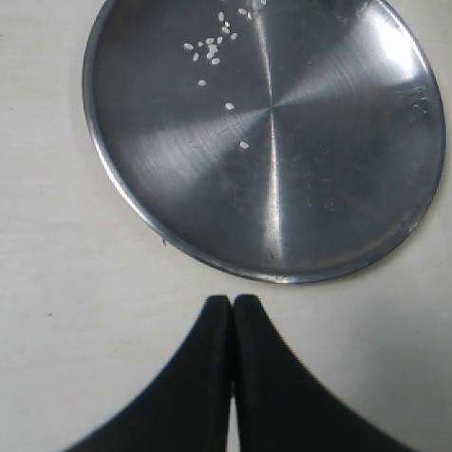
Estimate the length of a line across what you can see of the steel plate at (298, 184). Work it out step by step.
True span: about 19.6 cm
Edges: (94, 141), (444, 141)
Apparent span = 444 - 94 = 350 px
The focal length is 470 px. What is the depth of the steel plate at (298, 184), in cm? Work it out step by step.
Distance from the camera = focal length * true span / apparent span = 470 * 19.6 / 350 = 26.3 cm
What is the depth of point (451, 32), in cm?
31.3
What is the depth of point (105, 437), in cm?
6.1
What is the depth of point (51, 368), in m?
0.20
